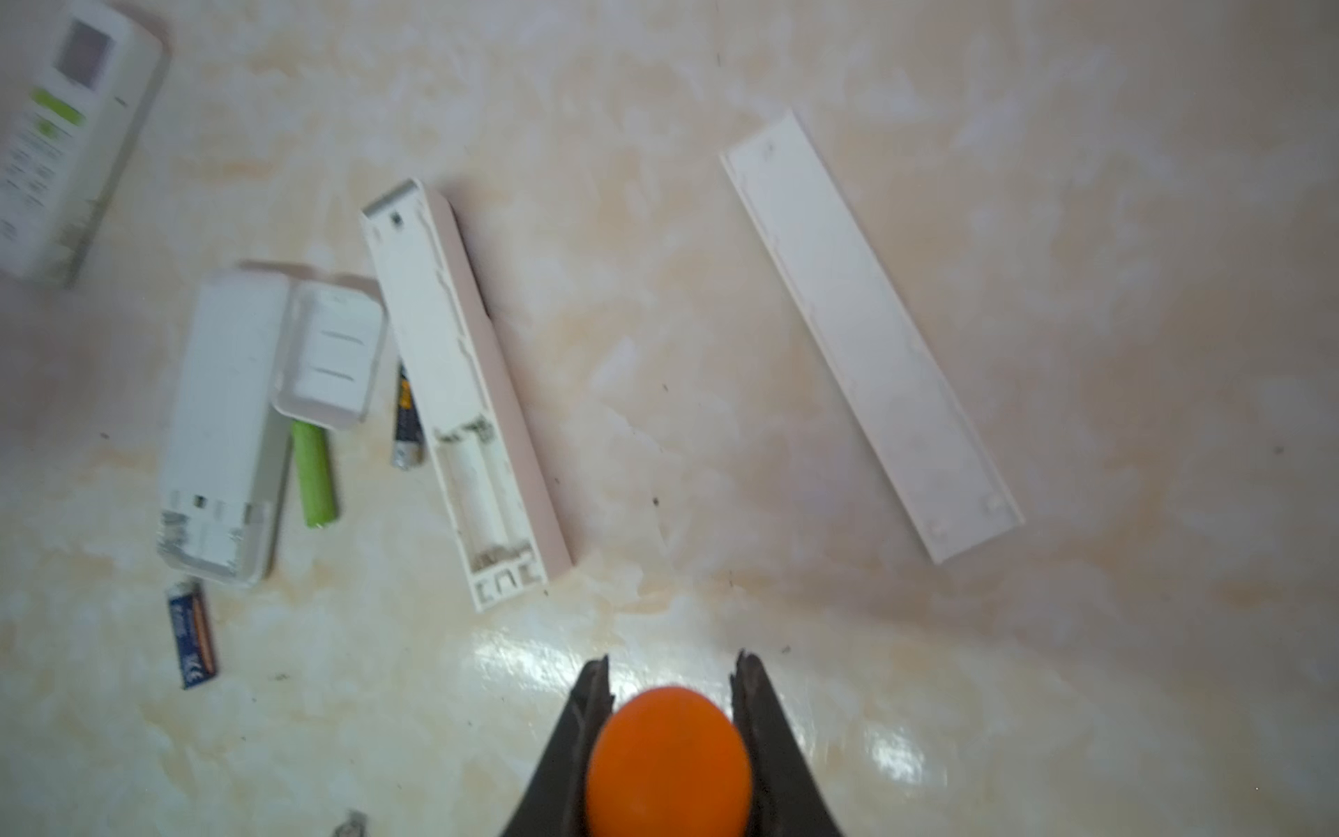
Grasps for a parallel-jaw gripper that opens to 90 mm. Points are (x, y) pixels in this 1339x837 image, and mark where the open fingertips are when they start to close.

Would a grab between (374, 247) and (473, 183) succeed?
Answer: No

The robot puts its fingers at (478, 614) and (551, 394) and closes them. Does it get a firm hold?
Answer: No

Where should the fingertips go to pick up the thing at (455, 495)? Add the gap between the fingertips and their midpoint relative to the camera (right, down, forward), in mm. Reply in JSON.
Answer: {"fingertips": [[405, 465], [558, 318]], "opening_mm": 85, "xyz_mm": [-74, -9, 185]}

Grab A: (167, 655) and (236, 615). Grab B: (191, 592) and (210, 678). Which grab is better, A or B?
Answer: A

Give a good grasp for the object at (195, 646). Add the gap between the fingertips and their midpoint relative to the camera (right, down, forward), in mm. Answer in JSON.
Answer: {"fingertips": [[165, 646], [237, 617]], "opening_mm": 46, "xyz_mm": [-213, 91, 214]}

